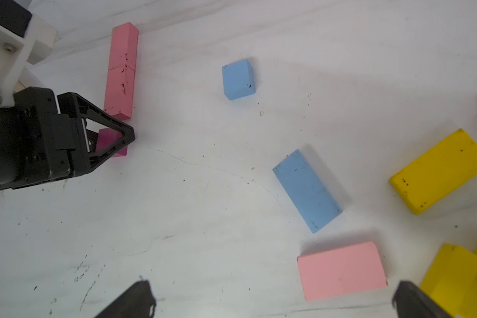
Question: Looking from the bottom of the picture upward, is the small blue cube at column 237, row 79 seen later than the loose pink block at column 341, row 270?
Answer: Yes

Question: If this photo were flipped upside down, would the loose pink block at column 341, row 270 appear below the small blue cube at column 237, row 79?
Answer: No

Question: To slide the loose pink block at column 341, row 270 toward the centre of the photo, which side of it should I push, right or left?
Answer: Right

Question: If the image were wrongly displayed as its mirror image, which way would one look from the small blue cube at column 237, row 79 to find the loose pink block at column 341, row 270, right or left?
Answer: Left

